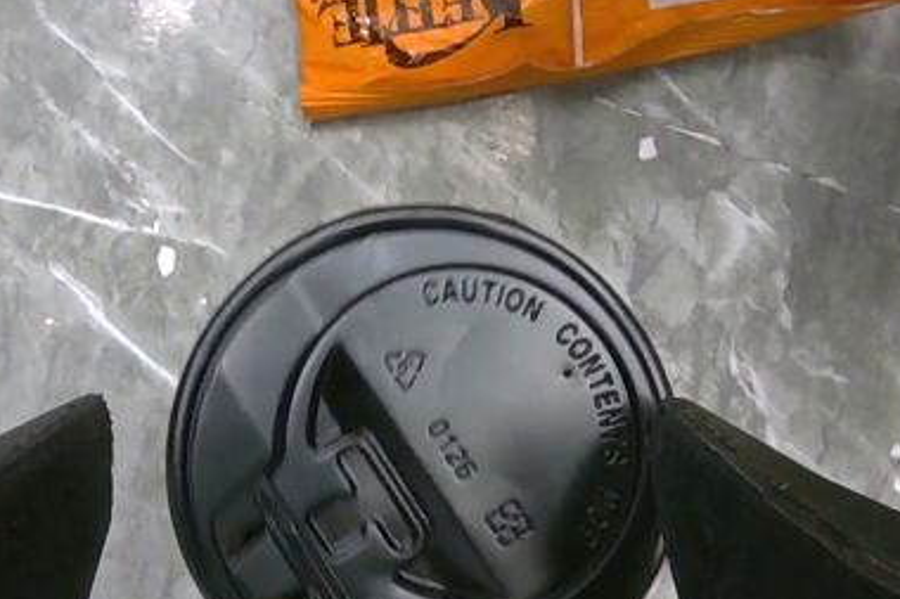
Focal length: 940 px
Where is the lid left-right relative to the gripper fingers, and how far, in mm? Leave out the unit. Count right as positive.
+6
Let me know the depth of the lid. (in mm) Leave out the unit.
150
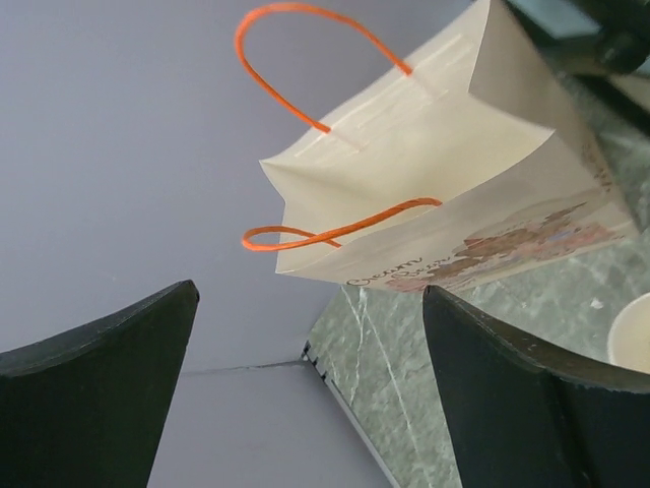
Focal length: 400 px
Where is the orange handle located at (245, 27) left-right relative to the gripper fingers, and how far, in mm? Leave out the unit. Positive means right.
-66
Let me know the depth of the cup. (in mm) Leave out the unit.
282
